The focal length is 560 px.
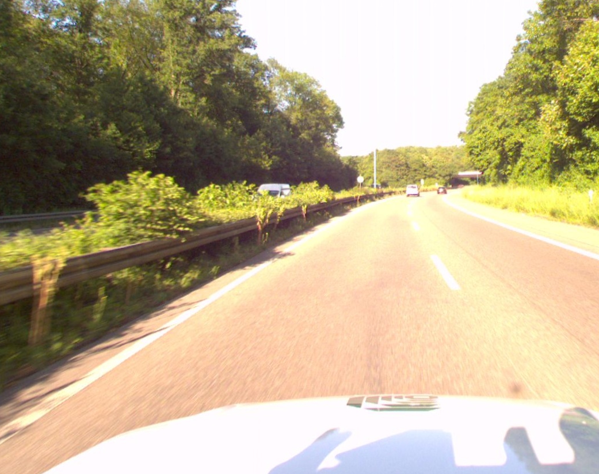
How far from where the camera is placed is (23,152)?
35.0 metres

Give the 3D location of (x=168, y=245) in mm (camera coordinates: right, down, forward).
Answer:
(-2053, 103, 9622)

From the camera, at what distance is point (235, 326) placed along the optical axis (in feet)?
21.2

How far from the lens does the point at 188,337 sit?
6.18m

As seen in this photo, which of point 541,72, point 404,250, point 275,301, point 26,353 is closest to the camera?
point 26,353

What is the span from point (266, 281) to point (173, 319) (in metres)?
2.52

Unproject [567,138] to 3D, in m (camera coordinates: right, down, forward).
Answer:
(16.58, -5.95, 31.98)

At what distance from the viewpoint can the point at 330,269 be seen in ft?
35.0

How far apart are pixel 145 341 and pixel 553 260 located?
864 cm

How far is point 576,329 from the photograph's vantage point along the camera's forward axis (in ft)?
18.5

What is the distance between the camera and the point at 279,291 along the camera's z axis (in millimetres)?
8644

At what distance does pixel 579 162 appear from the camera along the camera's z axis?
105 feet

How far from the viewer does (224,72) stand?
62.2m

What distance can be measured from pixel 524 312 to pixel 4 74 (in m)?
32.0

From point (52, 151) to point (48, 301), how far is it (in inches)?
1191

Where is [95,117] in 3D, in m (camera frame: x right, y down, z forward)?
(-15.06, -9.11, 44.69)

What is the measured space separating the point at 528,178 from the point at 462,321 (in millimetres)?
44834

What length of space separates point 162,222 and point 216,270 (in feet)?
5.09

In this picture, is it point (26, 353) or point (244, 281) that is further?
point (244, 281)

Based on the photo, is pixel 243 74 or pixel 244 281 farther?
pixel 243 74

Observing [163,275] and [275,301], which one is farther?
[163,275]

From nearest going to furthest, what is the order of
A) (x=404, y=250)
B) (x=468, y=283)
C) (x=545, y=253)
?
(x=468, y=283) → (x=545, y=253) → (x=404, y=250)

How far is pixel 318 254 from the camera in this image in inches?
509
